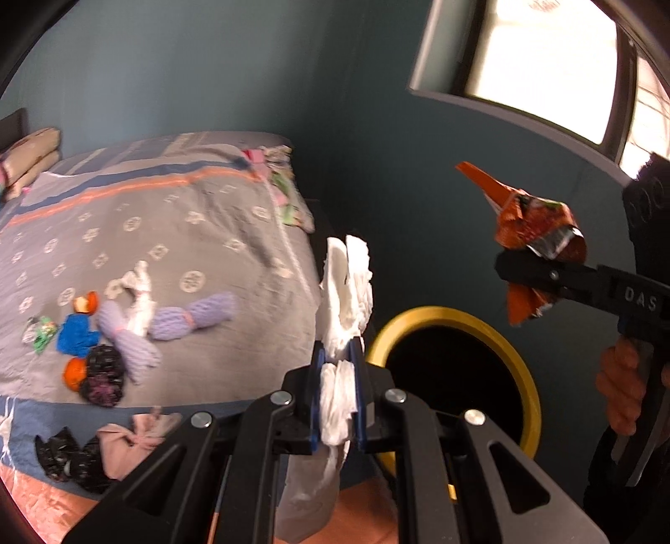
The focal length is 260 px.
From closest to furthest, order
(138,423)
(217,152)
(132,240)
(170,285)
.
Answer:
1. (138,423)
2. (170,285)
3. (132,240)
4. (217,152)

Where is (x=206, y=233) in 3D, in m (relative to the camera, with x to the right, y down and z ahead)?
(-0.261, -0.104, 0.470)

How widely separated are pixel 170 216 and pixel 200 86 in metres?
1.241

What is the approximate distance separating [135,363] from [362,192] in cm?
109.7

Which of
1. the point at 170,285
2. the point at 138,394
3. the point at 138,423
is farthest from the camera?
the point at 170,285

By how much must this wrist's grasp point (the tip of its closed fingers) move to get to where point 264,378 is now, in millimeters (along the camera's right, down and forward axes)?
(-85, 80, 160)

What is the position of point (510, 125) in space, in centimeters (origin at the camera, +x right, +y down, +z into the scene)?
(37.2, -33.7, 37.2)

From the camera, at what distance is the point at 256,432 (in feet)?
0.201

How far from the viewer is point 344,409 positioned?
0.084 metres

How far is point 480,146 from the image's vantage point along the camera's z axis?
0.473 metres

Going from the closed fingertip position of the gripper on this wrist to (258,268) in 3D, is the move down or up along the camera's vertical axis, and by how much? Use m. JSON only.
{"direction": "up", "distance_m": 0.062}

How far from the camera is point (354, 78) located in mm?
1155

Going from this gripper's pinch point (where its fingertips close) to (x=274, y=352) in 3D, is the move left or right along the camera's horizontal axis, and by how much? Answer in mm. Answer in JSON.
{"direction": "left", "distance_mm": 79}

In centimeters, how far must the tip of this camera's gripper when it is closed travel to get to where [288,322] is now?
24.2

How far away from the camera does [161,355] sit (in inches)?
11.01

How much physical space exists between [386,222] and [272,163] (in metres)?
0.475

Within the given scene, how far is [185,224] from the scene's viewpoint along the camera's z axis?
18.67 inches

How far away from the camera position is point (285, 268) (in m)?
0.430

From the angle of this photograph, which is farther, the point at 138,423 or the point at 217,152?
the point at 217,152

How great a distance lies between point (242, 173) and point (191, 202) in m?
0.205

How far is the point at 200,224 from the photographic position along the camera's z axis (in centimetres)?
48.1

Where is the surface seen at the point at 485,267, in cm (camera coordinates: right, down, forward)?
(33.5, -3.8, 50.6)

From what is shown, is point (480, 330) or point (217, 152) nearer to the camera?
point (480, 330)

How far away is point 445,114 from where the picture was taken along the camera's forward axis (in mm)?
563

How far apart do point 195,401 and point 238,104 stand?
63.13 inches

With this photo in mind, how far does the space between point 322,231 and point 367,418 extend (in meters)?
1.460

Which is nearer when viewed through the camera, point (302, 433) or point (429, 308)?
point (302, 433)
